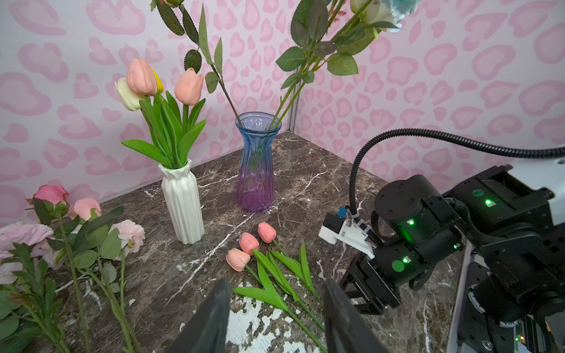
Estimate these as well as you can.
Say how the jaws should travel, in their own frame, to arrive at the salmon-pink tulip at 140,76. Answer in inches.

left by 7; up by 3; forward by 9

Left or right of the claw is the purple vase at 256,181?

left

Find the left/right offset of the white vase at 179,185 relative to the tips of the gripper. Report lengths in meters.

left by 0.17

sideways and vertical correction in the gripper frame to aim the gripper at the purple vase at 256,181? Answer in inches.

left by 2; down by 5

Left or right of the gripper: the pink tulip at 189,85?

left

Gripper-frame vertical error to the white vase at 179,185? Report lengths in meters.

down by 0.09

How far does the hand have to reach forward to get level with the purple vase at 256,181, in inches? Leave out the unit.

14

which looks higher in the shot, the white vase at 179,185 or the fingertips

the white vase at 179,185

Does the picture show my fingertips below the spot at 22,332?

no

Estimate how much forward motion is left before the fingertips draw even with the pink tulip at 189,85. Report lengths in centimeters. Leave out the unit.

22

